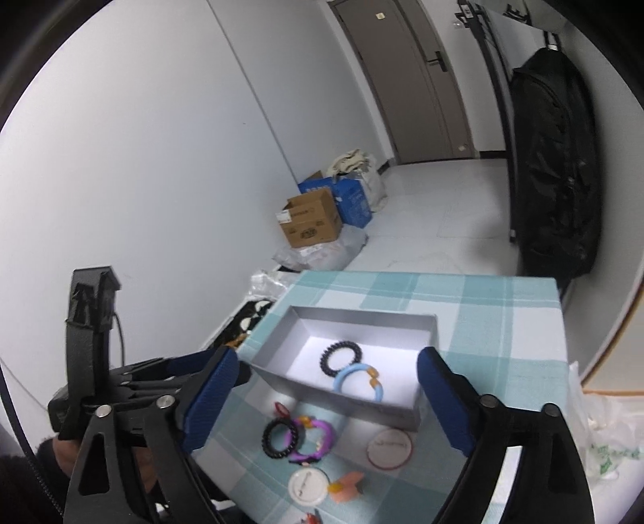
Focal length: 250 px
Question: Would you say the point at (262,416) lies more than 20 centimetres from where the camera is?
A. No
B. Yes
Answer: B

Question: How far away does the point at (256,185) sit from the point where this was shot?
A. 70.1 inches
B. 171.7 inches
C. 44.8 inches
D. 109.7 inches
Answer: C

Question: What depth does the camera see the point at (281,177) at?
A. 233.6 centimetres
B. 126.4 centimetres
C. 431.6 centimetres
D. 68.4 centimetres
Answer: B

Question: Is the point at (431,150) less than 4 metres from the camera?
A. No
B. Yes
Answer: B

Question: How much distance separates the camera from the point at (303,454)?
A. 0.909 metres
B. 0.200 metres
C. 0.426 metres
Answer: B

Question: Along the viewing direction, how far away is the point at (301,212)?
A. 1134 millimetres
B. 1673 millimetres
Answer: A

